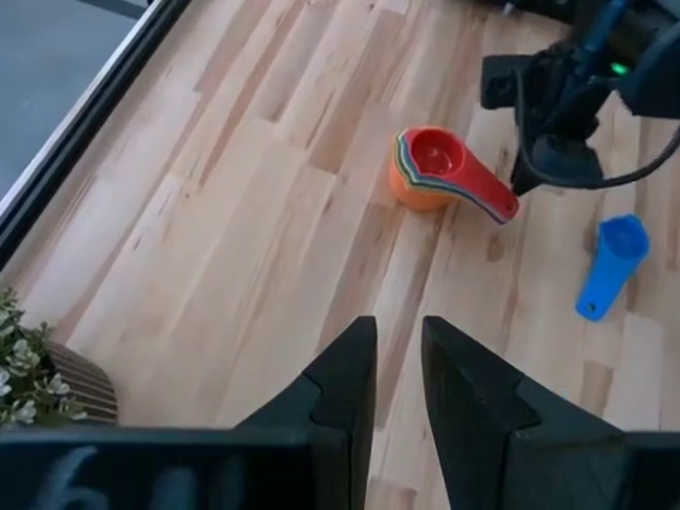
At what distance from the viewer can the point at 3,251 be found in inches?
18.30

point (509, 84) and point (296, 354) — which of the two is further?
point (296, 354)

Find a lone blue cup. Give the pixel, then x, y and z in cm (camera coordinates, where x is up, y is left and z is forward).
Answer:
[611,265], at (-1.2, -30.0, 48.9)

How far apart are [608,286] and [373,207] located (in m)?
0.27

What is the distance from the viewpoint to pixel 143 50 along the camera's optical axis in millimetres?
577

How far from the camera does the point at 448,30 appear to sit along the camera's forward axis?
645 millimetres

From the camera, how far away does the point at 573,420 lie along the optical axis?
5.9 centimetres

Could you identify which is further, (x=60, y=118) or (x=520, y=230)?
(x=60, y=118)

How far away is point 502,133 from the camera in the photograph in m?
0.58

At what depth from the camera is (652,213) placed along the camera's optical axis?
54.4cm

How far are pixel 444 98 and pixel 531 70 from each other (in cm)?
21.4

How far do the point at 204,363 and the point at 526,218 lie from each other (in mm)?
388

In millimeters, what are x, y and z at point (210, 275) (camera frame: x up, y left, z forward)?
(-21, 133, 479)

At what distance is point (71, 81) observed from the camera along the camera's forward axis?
1.60m

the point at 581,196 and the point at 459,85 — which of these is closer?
the point at 581,196

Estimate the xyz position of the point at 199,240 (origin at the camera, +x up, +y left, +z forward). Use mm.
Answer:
(16, 149, 494)

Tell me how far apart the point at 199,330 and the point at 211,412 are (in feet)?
0.26

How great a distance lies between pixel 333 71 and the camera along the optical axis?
1.964ft
